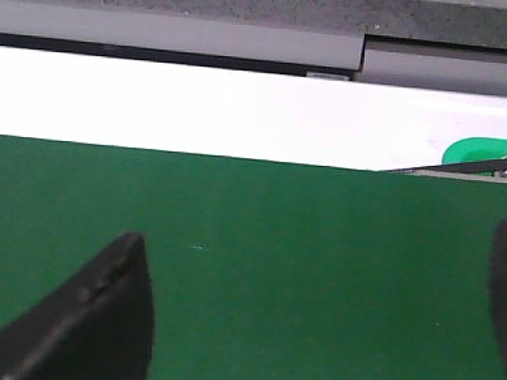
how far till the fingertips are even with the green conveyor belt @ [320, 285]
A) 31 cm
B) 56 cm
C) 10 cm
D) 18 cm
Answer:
D)
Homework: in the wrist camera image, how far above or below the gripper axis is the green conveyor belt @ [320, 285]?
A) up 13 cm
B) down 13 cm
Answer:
B)
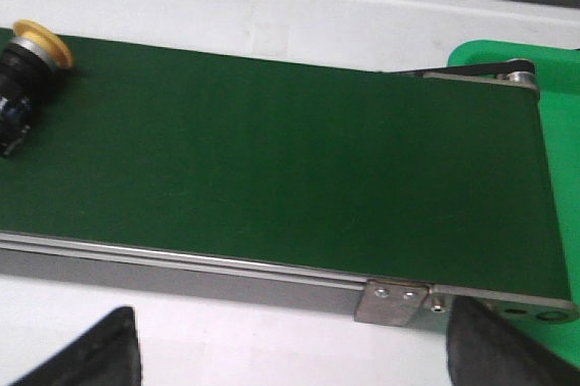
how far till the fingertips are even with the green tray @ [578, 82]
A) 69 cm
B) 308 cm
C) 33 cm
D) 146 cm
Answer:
C)
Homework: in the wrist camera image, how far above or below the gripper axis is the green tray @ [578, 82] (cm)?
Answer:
Up 2 cm
